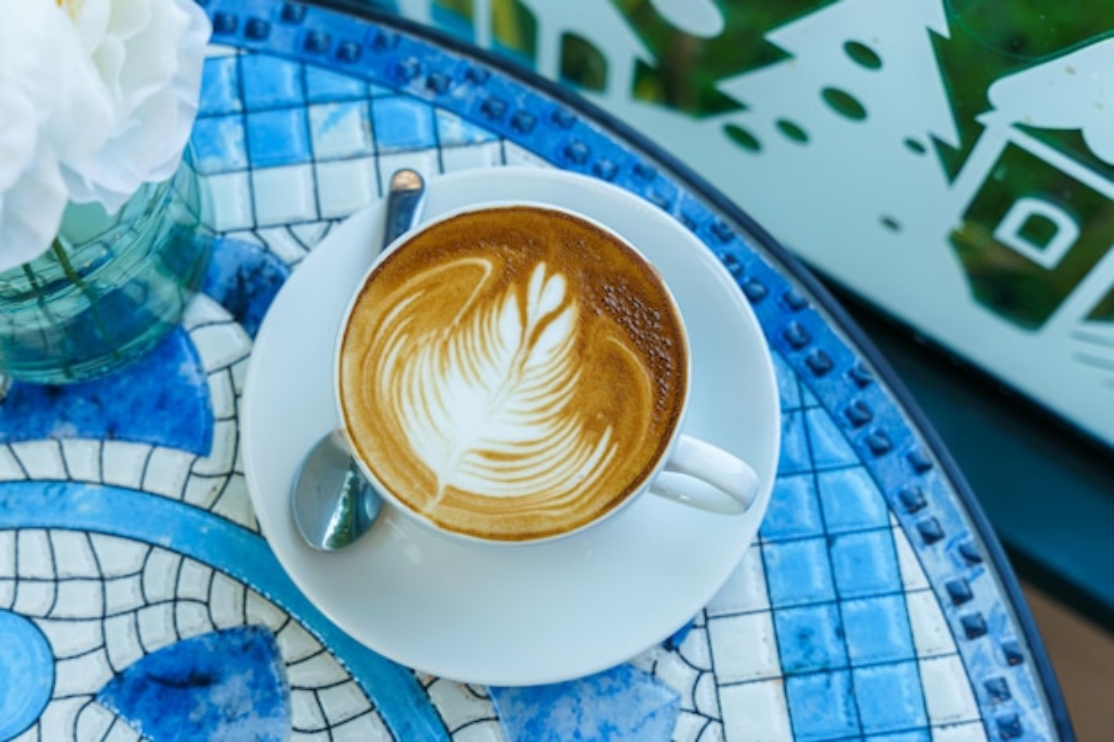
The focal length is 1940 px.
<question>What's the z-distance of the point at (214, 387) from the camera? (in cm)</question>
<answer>The camera is 59.9 cm from the point at (214, 387).</answer>
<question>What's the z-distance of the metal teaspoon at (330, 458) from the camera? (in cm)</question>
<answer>The camera is 56.0 cm from the metal teaspoon at (330, 458).</answer>
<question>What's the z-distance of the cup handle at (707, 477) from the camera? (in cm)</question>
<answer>The camera is 53.1 cm from the cup handle at (707, 477).</answer>
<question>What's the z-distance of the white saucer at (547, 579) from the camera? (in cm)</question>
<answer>The camera is 55.4 cm from the white saucer at (547, 579).</answer>
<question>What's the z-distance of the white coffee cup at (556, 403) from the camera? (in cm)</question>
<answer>The camera is 53.7 cm from the white coffee cup at (556, 403).</answer>
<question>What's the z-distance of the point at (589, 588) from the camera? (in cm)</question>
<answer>The camera is 55.3 cm from the point at (589, 588).</answer>
